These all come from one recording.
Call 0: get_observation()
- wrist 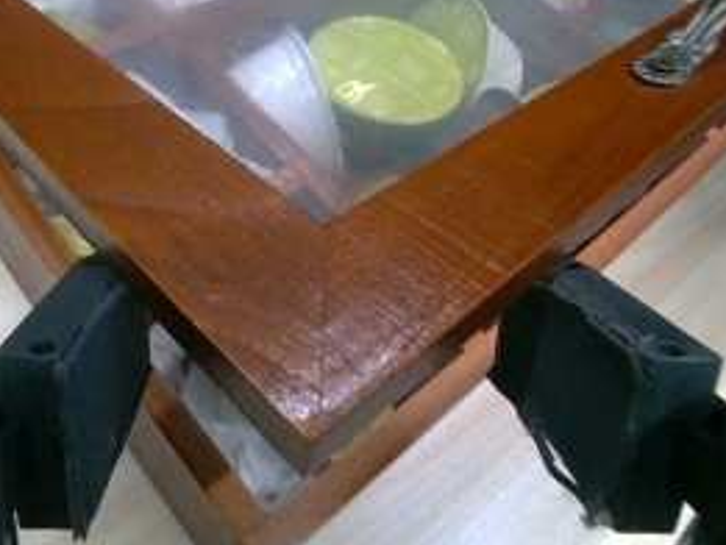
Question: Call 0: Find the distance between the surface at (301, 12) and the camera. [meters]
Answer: 0.186m

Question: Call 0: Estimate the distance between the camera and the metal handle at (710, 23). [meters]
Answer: 0.126m

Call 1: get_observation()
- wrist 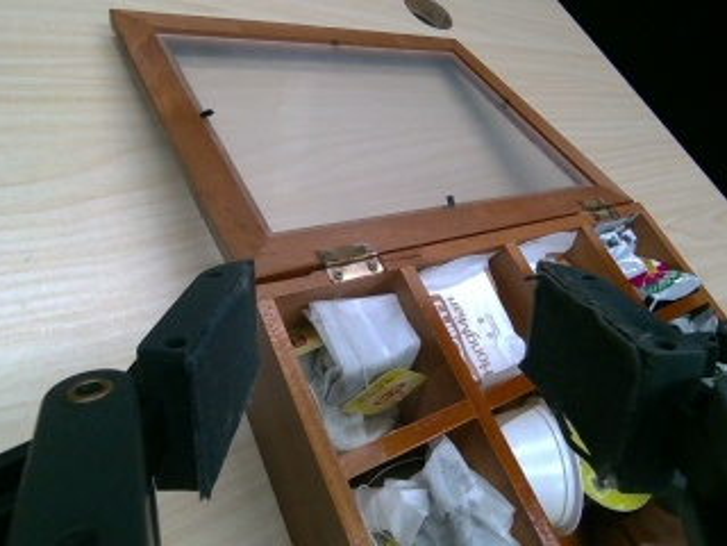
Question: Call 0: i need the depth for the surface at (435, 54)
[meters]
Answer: 0.192m

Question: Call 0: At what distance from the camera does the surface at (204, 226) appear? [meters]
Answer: 0.078m

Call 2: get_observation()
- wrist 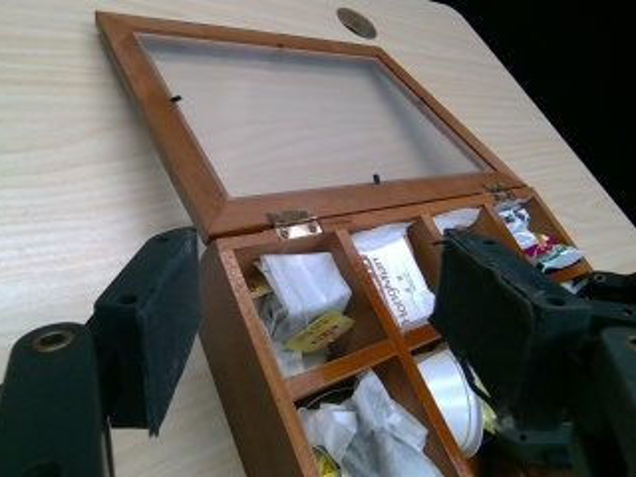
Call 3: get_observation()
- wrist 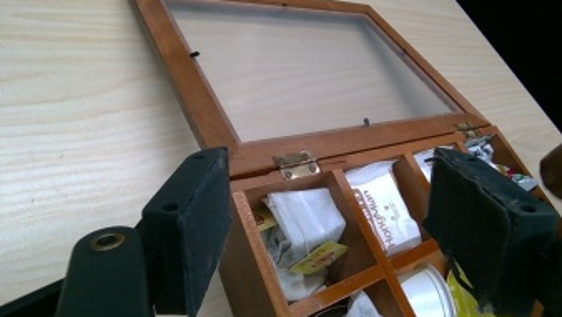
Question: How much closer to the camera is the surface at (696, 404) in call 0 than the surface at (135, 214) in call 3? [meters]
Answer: 0.125m

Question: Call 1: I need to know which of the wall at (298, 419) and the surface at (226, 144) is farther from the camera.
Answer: the surface at (226, 144)

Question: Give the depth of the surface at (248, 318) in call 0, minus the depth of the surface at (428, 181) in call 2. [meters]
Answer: -0.207m

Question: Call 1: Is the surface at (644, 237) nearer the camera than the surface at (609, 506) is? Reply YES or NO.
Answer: NO

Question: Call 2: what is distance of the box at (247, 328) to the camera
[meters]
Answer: 0.162m

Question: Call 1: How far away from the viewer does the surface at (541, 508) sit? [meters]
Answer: 0.168m

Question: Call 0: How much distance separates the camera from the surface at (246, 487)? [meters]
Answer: 0.086m

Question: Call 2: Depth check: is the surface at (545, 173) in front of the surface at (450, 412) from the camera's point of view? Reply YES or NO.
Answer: NO

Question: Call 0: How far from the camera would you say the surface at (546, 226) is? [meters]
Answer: 0.087m

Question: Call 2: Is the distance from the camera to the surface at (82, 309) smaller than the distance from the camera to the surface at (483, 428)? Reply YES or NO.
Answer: YES

